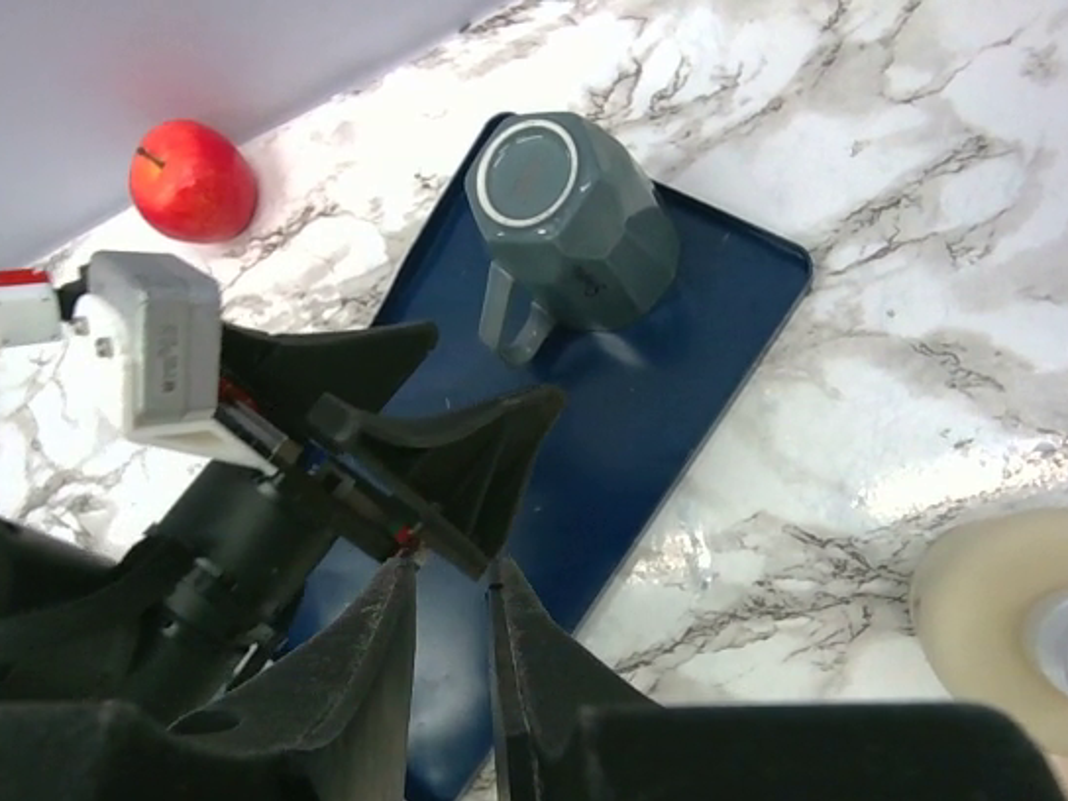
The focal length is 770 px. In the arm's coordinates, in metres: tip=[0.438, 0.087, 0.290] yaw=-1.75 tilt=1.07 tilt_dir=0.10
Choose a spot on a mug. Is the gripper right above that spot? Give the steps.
Mug: at (576, 224)
Spot straight below the gripper: (714, 577)
Offset right in the image ~ -0.029 m
Offset up in the image ~ 0.147 m
Image right, in the arm's axes = (cos(yaw), sin(yaw)) = (cos(-1.75), sin(-1.75)) = (-0.178, -0.984)
Image up, in the arm's axes = (-sin(yaw), cos(yaw)) = (0.984, -0.178)
Move = offset right * image right + offset up * image up = -0.029 * (-0.178, -0.984) + 0.147 * (0.984, -0.178) = (0.150, 0.002) m
Target = tip + move = (0.438, 0.087) + (0.150, 0.002) = (0.588, 0.089) m
Distance to move = sqrt(0.150**2 + 0.002**2) = 0.150 m
Lined up (within 0.02 m)? 0.150 >= 0.02, so no
